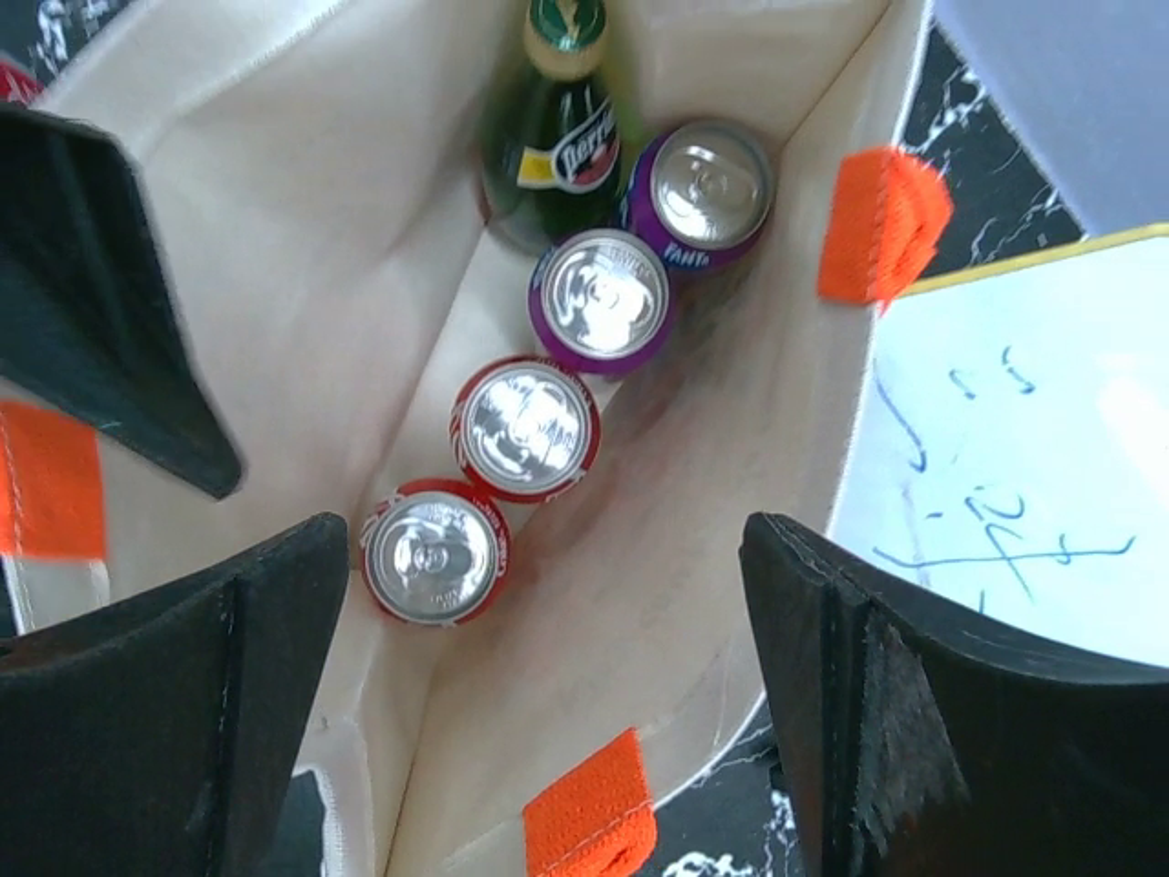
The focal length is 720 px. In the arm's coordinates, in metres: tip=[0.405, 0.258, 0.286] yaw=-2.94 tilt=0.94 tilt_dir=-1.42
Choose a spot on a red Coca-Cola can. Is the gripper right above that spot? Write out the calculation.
Red Coca-Cola can: pixel (525, 419)
Where the gripper would land: (533, 505)
Gap right in the image ~ -0.004 m
Gap up in the image ~ 0.036 m
Image right, in the arm's axes = (cos(yaw), sin(yaw)) = (cos(-2.94), sin(-2.94)) = (-0.980, -0.200)
Image up, in the arm's axes = (-sin(yaw), cos(yaw)) = (0.200, -0.980)
Move = gap right * image right + gap up * image up = -0.004 * (-0.980, -0.200) + 0.036 * (0.200, -0.980) = (0.011, -0.034) m
New position = tip + move = (0.405, 0.258) + (0.011, -0.034) = (0.416, 0.224) m
Distance to move = sqrt(0.011**2 + (-0.034)**2) = 0.036 m
Lined up (within 0.02 m)? 0.036 >= 0.02, so no
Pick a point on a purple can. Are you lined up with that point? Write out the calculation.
Purple can: pixel (700, 196)
Where the gripper would land: (533, 505)
Gap right in the image ~ 0.072 m
Gap up in the image ~ 0.134 m
Image right, in the arm's axes = (cos(yaw), sin(yaw)) = (cos(-2.94), sin(-2.94)) = (-0.980, -0.200)
Image up, in the arm's axes = (-sin(yaw), cos(yaw)) = (0.200, -0.980)
Move = gap right * image right + gap up * image up = 0.072 * (-0.980, -0.200) + 0.134 * (0.200, -0.980) = (-0.044, -0.146) m
New position = tip + move = (0.405, 0.258) + (-0.044, -0.146) = (0.361, 0.112) m
Distance to move = sqrt((-0.044)**2 + (-0.146)**2) = 0.152 m
Lined up (within 0.02 m)? 0.152 >= 0.02, so no
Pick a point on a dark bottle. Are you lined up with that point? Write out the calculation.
Dark bottle: pixel (550, 145)
Where the gripper would land: (533, 505)
Gap right in the image ~ 0.006 m
Gap up in the image ~ 0.146 m
Image right, in the arm's axes = (cos(yaw), sin(yaw)) = (cos(-2.94), sin(-2.94)) = (-0.980, -0.200)
Image up, in the arm's axes = (-sin(yaw), cos(yaw)) = (0.200, -0.980)
Move = gap right * image right + gap up * image up = 0.006 * (-0.980, -0.200) + 0.146 * (0.200, -0.980) = (0.023, -0.144) m
New position = tip + move = (0.405, 0.258) + (0.023, -0.144) = (0.428, 0.114) m
Distance to move = sqrt(0.023**2 + (-0.144)**2) = 0.146 m
Lined up (within 0.02 m)? 0.146 >= 0.02, so no
